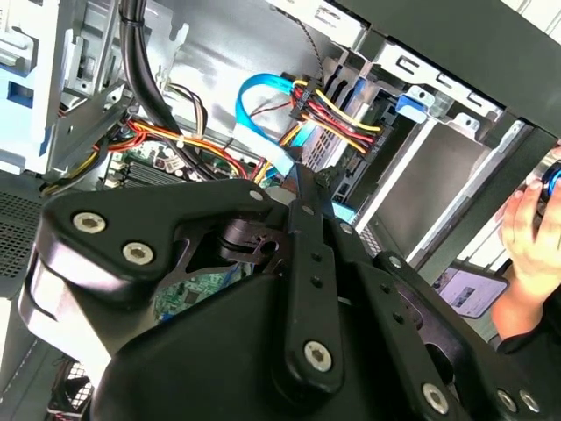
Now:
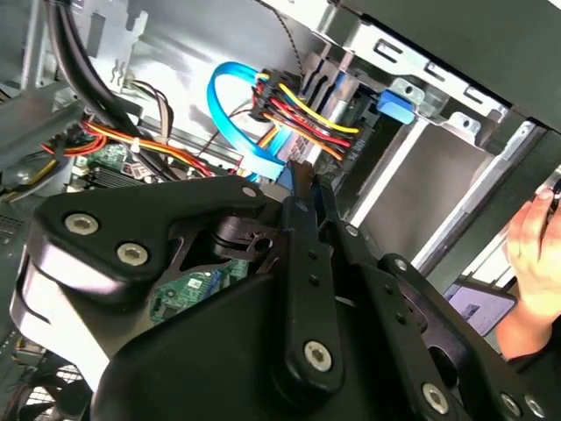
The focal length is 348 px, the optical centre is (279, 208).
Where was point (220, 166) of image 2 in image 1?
[242, 160]
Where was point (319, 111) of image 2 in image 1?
[344, 112]
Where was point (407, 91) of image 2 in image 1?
[420, 96]
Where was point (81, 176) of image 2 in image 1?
[118, 170]
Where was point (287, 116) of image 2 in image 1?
[321, 116]
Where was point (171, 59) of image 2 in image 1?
[199, 63]
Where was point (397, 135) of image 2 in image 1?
[411, 132]
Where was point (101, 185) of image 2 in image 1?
[135, 178]
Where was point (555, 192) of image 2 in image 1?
[543, 182]
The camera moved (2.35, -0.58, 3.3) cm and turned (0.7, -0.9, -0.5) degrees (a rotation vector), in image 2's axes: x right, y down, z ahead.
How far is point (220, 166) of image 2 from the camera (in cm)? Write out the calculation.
Same point in image 1: (242, 160)
Lens distortion: small
Corrected for the turn = (242, 160) rotated by (-0.7, 0.9, 0.5) degrees = (248, 164)
Shift in x = 248 - 220 = 28 px
Pixels from centre = 248 - 279 = -31 px
Depth = (focal length × move right - pixels from centre × move ahead) / shift = (348 × 2.35 - (-31) × 3.3) / 28 = (817.8 - (-102.3)) / 28 = 920.1 / 28 = 32.9 cm
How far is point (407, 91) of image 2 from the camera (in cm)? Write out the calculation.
Same point in image 1: (420, 96)
Lens distortion: small
Corrected for the turn = (420, 96) rotated by (-0.7, 0.9, 0.5) degrees = (427, 101)
Shift in x = 427 - 407 = 20 px
Pixels from centre = 427 - 279 = 148 px
Depth = (focal length × move right - pixels from centre × move ahead) / shift = (348 × 2.35 - 148 × 3.3) / 20 = (817.8 - 488.4) / 20 = 329.4 / 20 = 16.5 cm
